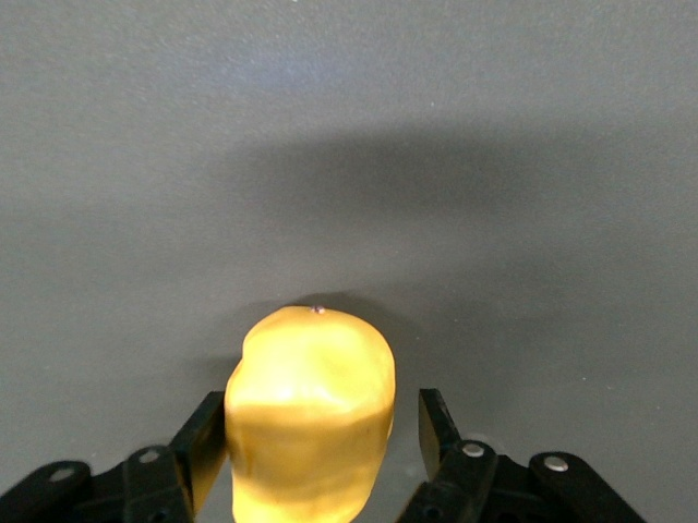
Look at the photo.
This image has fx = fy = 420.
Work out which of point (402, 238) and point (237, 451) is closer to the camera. Point (237, 451).
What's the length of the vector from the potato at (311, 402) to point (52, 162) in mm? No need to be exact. 118 mm.
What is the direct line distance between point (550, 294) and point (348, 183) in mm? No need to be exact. 91 mm.
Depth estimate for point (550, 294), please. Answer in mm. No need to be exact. 167 mm.
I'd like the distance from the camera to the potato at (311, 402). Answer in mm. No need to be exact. 126 mm.
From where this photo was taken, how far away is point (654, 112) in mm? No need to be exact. 141 mm.
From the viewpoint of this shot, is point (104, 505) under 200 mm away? Yes.
